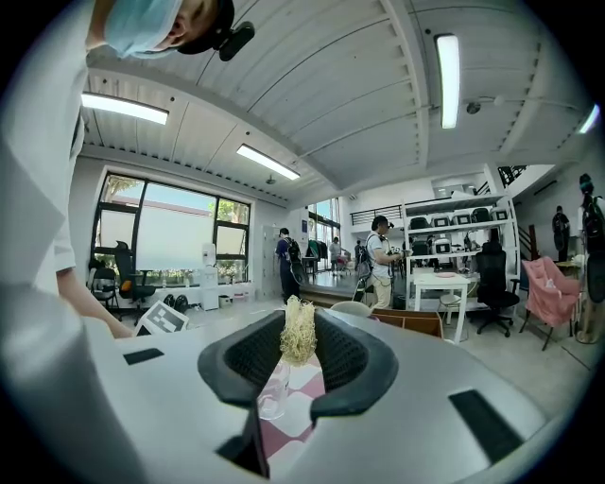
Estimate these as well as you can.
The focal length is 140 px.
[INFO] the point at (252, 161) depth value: 249.8 centimetres
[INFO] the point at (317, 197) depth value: 378.8 centimetres
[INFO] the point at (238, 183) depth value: 328.4 centimetres
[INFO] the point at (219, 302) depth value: 267.5 centimetres
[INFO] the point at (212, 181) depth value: 279.4 centimetres
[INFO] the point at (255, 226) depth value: 371.8 centimetres
